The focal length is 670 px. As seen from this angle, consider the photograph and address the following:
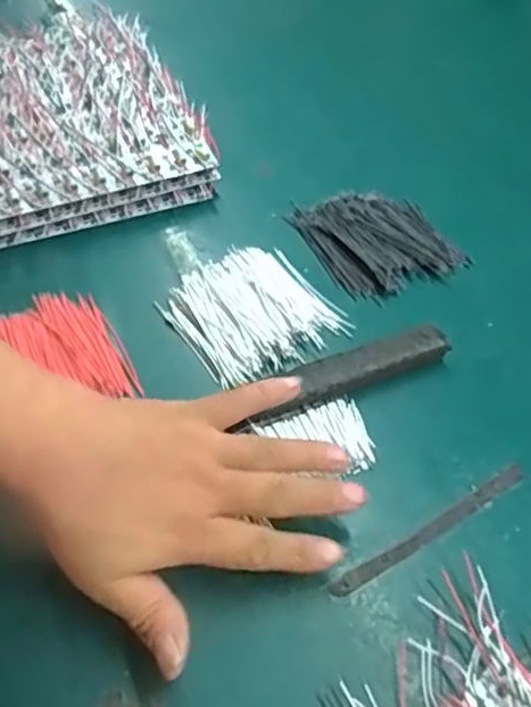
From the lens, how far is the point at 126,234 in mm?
521

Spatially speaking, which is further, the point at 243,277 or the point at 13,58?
the point at 13,58

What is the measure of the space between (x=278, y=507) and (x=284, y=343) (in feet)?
0.421

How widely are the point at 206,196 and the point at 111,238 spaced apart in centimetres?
9.1

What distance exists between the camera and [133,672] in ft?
1.093

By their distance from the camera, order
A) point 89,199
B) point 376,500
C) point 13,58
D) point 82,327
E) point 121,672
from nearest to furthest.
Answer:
point 121,672 < point 376,500 < point 82,327 < point 89,199 < point 13,58

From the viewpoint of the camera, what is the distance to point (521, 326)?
489mm

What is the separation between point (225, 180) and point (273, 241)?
9.2 cm

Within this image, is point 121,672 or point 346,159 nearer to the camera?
point 121,672

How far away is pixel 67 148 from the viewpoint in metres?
0.526

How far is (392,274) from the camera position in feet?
1.656

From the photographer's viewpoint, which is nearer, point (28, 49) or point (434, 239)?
point (434, 239)

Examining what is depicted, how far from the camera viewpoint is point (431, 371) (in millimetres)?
459

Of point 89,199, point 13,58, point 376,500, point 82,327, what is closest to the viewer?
point 376,500

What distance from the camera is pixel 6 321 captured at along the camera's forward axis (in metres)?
0.439

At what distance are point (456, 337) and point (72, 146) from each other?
334mm

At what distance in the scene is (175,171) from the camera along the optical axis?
1.748ft

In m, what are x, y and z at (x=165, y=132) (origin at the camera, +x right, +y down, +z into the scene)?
(-0.085, -0.189, 0.555)

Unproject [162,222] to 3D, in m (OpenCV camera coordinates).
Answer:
(-0.084, -0.107, 0.534)

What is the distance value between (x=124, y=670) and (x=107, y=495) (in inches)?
3.36

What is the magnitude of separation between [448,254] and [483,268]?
2.9 cm

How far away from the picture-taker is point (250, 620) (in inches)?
14.16

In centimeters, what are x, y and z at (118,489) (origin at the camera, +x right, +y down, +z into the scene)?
(-6.9, 6.3, 32.1)
